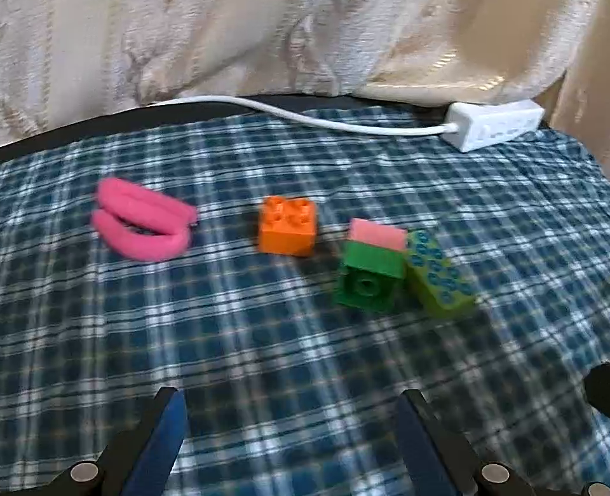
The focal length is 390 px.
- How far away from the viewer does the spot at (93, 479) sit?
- 6.3 centimetres
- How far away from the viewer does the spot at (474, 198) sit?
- 30.6 centimetres
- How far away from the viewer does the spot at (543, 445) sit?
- 15.8 centimetres
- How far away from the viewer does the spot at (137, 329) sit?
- 18.6 centimetres
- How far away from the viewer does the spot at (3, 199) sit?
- 25.2 centimetres
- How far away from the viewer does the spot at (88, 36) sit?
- 27.7 centimetres
